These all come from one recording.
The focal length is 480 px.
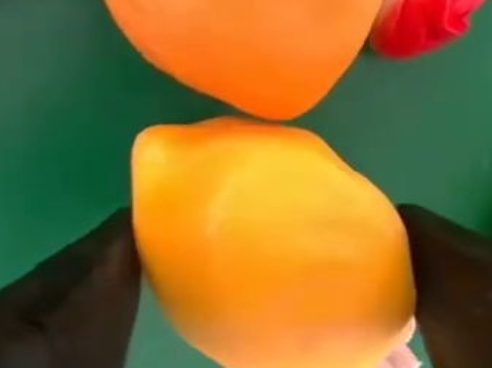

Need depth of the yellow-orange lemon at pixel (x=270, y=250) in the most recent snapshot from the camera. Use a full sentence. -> The distance between the lens and the yellow-orange lemon at pixel (x=270, y=250) in the most recent snapshot is 0.08 m.
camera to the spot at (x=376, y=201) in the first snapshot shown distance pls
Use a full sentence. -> The camera sees the spot at (x=376, y=201) in the first snapshot shown at a depth of 0.09 m.
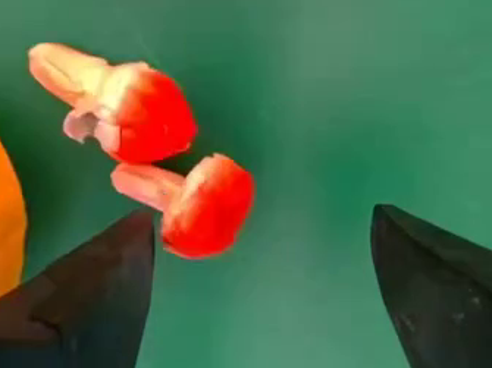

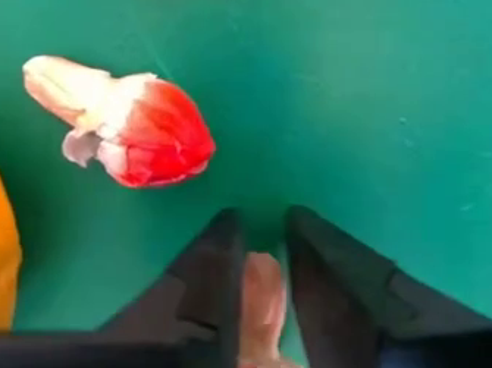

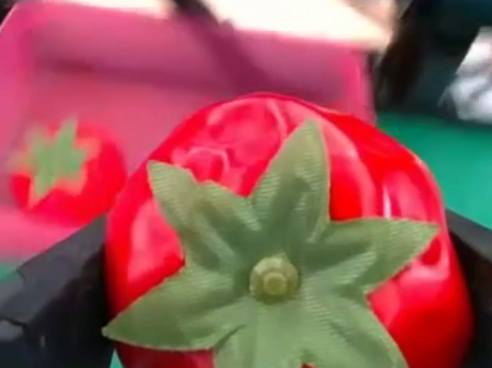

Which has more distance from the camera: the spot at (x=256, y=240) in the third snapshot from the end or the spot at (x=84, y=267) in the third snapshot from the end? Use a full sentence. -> Of the spot at (x=84, y=267) in the third snapshot from the end and the spot at (x=256, y=240) in the third snapshot from the end, the one sitting further away is the spot at (x=256, y=240) in the third snapshot from the end.
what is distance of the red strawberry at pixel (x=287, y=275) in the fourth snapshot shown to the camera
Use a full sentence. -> In camera coordinates, the red strawberry at pixel (x=287, y=275) in the fourth snapshot shown has a depth of 0.07 m.
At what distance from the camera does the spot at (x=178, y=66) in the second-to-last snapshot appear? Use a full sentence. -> The distance between the lens and the spot at (x=178, y=66) in the second-to-last snapshot is 0.10 m.
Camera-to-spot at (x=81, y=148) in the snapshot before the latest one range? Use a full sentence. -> Looking through the camera, the spot at (x=81, y=148) in the snapshot before the latest one is about 0.09 m away.
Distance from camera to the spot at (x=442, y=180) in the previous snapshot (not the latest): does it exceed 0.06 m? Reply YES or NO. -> YES.
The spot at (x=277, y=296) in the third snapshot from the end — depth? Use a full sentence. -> The depth of the spot at (x=277, y=296) in the third snapshot from the end is 0.13 m.
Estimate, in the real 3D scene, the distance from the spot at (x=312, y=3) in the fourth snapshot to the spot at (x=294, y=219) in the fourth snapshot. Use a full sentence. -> As the crow flies, the spot at (x=312, y=3) in the fourth snapshot to the spot at (x=294, y=219) in the fourth snapshot is 0.46 m.
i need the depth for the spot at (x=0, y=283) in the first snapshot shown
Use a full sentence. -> The camera is separated from the spot at (x=0, y=283) in the first snapshot shown by 0.13 m.
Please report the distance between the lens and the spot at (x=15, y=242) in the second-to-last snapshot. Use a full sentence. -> The z-distance from the camera to the spot at (x=15, y=242) in the second-to-last snapshot is 0.09 m.
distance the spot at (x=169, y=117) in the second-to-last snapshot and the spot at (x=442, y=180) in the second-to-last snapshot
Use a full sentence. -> The distance from the spot at (x=169, y=117) in the second-to-last snapshot to the spot at (x=442, y=180) in the second-to-last snapshot is 0.06 m.
